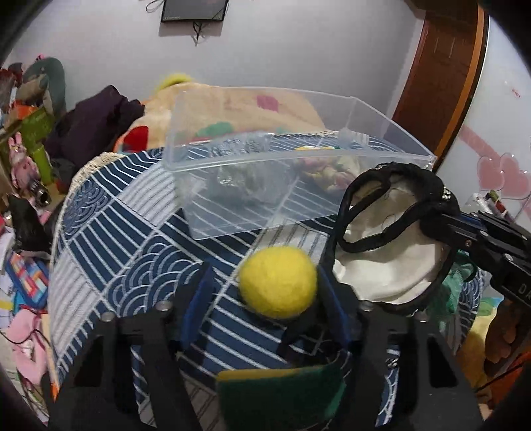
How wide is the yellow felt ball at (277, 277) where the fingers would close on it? 4.3cm
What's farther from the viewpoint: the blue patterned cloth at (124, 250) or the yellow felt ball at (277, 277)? The blue patterned cloth
